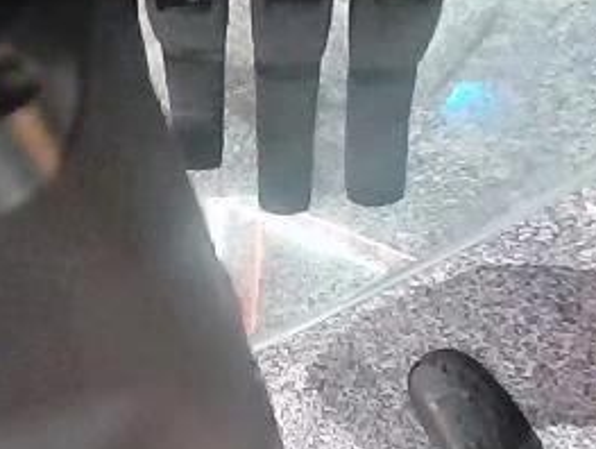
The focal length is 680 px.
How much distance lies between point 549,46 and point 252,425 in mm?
527

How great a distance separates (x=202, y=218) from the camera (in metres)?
0.088

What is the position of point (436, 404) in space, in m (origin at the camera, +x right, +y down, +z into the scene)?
(0.114, 0.149, 0.609)

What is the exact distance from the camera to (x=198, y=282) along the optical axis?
3.30 inches

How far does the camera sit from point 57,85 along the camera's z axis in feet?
0.198

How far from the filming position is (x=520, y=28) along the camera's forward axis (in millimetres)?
563

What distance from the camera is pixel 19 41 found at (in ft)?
0.187

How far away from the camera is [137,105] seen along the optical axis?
69 millimetres

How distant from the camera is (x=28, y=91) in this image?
5.9cm

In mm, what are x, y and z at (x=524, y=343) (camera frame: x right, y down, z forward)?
(184, 95, 599)

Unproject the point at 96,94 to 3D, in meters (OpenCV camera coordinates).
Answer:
(-0.019, -0.013, 0.064)

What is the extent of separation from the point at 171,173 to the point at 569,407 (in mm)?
582

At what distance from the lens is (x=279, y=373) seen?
0.689 metres

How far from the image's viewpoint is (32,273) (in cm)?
6.8

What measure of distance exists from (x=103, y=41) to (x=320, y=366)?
624mm
